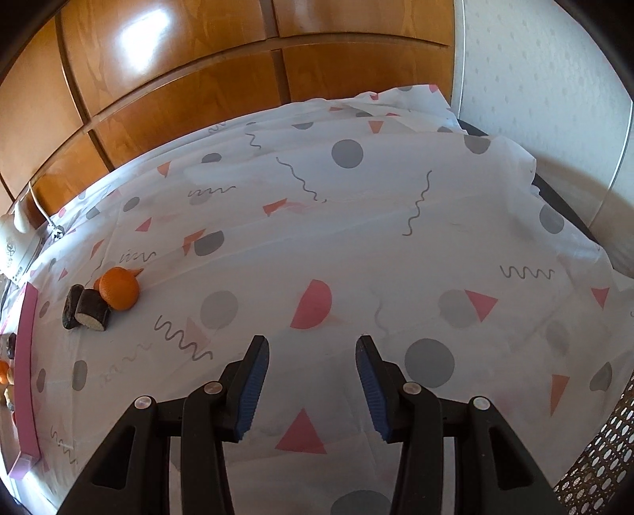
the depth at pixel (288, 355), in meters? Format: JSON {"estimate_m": 0.136}
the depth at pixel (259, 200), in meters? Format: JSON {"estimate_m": 0.233}
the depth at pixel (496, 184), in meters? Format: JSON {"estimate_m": 0.180}
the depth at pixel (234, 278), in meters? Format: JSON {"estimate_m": 0.176}
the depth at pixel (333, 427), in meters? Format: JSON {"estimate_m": 0.109}
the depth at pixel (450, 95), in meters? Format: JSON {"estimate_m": 0.382}
